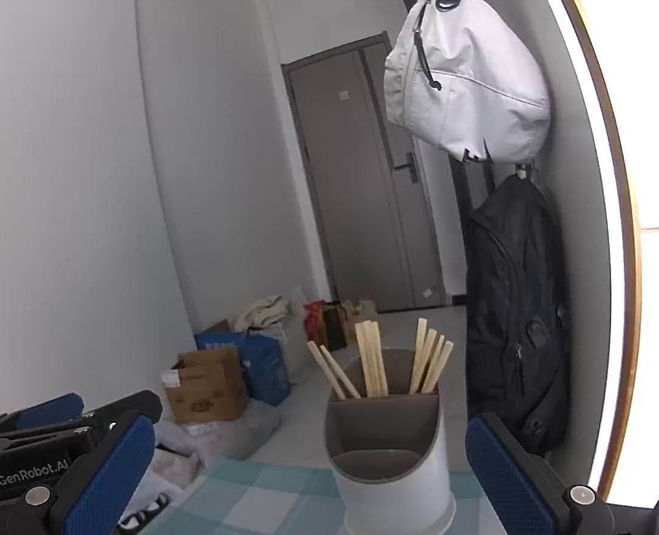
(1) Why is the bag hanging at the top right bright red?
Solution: The bag hanging at the top right is actually white or pale grey, not red.
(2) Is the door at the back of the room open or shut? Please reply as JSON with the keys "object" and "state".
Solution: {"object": "door", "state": "shut"}
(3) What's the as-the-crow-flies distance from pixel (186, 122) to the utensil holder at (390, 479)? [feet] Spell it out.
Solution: six feet
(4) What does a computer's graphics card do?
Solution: A graphics card processes and renders the images, video and animations shown on a computer's screen.
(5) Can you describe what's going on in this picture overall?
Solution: A gripper with blue pads reaches toward a table with a checked cloth, where a round holder contains several pale wooden sticks. Behind it is a room with light walls and a grey door, with boxes and bags gathered on the floor along the left wall. Two bags hang one above the other on the right.
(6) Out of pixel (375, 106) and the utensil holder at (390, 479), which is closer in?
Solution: the utensil holder at (390, 479)
